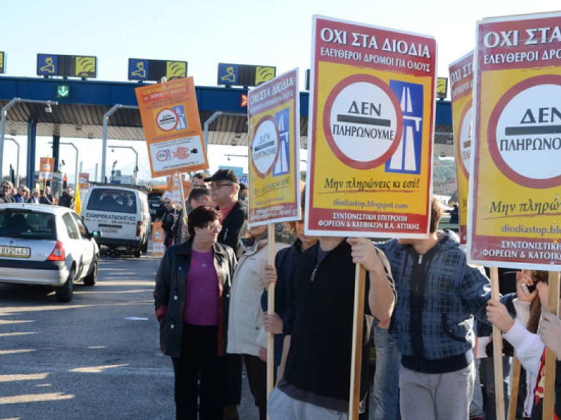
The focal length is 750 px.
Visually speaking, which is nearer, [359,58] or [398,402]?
[359,58]

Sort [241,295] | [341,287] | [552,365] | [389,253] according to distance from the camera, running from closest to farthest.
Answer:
1. [552,365]
2. [341,287]
3. [389,253]
4. [241,295]

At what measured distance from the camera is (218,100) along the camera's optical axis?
1416 inches

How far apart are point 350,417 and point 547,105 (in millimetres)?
1663

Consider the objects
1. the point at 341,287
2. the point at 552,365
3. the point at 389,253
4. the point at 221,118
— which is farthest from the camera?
the point at 221,118

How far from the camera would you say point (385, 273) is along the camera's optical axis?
3.60 m

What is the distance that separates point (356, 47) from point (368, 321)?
140 centimetres

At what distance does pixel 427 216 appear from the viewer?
12.7 ft

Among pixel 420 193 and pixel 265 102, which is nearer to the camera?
pixel 420 193

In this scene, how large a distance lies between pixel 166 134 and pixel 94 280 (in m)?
6.37

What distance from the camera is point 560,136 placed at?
3.08 meters

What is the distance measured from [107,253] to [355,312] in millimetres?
20761

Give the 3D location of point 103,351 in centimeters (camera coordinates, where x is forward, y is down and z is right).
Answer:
(864, 166, -206)

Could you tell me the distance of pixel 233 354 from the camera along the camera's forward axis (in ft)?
19.7

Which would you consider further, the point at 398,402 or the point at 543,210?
the point at 398,402

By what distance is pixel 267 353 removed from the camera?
432 cm

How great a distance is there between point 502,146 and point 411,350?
4.83 ft

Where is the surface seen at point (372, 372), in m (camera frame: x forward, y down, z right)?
(5.64, 1.23, 0.70)

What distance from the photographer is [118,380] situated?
24.1 ft

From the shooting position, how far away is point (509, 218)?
3156 mm

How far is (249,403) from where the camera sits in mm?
6987

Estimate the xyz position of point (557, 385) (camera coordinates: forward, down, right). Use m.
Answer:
(2.88, 0.67, 1.06)

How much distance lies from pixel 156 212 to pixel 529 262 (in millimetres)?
35474
